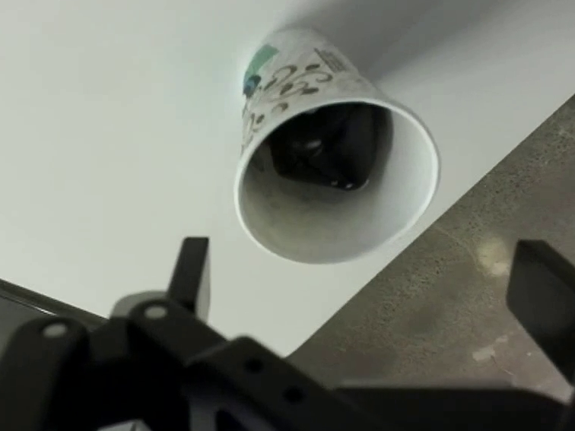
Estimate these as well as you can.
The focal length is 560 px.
How far is the cup located at 294,80 from me, looking through this camera? Measure in mm. Answer: 240 mm or so.
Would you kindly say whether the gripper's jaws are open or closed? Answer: Open, spread apart
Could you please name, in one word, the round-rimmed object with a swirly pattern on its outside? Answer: Cup
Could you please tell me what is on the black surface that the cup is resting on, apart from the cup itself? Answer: The surface the cup is resting on is actually white, not black, and nothing else is plainly seen lying on it.
